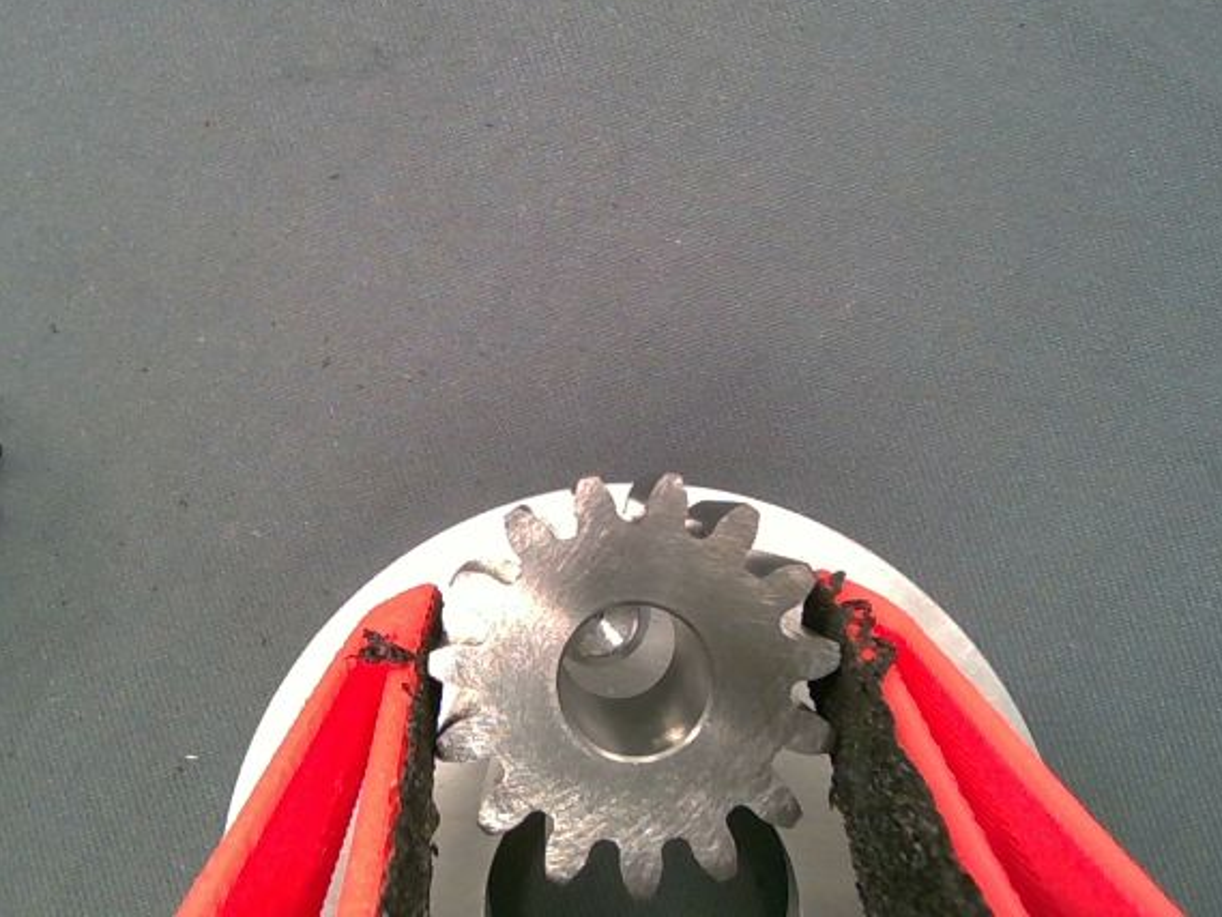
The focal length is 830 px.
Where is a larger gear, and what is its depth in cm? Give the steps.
Pixel: (623, 668)
Edges: (452, 643), (820, 720)
Apparent size = sqrt((820 - 452)^2 + (720 - 643)^2) = 376 px
Physical size ≈ 3.6 cm
Depth = focal length * physical size / apparent size = 830 * 3.6 / 376 = 7.9 cm
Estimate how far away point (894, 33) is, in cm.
14.5
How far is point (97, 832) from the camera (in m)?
0.139
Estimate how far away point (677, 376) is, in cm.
14.3
